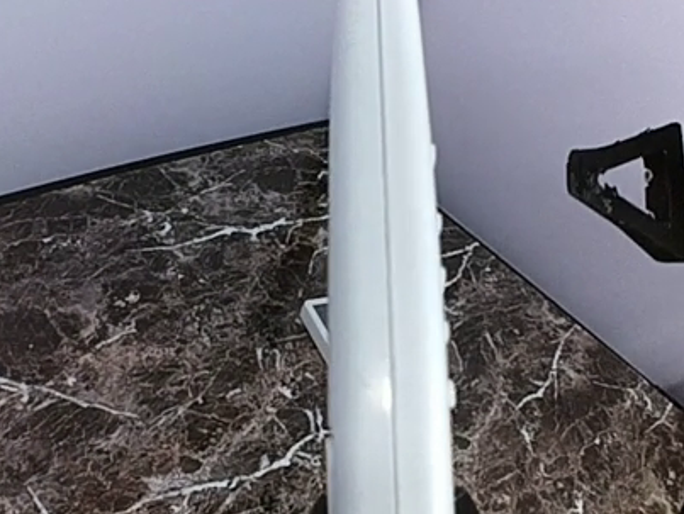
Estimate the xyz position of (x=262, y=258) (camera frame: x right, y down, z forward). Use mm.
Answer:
(-84, 2, 615)

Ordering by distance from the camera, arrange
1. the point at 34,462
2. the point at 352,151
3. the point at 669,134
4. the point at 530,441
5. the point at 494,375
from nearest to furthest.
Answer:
the point at 352,151
the point at 669,134
the point at 34,462
the point at 530,441
the point at 494,375

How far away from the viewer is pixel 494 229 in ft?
2.780

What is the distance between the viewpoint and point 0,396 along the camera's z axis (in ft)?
1.294

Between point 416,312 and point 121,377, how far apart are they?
0.432 m

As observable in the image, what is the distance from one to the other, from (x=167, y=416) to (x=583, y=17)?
65.8cm

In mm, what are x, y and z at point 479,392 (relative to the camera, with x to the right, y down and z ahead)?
(138, 139, 572)

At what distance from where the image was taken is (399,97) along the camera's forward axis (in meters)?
0.089

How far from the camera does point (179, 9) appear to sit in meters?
0.579

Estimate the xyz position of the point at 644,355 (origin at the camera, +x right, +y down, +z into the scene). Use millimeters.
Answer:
(424, 147, 742)

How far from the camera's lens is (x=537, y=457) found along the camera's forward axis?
528 millimetres

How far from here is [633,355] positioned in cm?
75.3

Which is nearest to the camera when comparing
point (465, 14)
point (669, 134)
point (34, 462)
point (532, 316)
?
point (669, 134)

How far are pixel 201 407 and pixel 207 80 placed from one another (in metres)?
0.409

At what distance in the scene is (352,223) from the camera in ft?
0.268

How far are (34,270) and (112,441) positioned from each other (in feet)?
0.616

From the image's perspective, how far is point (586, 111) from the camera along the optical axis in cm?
69.6

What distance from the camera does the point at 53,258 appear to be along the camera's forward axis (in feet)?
1.678

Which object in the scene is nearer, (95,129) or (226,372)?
(226,372)

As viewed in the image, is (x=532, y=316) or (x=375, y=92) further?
(x=532, y=316)

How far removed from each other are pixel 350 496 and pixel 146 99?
2.102ft

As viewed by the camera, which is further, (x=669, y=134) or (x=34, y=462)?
(x=34, y=462)

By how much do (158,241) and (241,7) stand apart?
0.293 meters
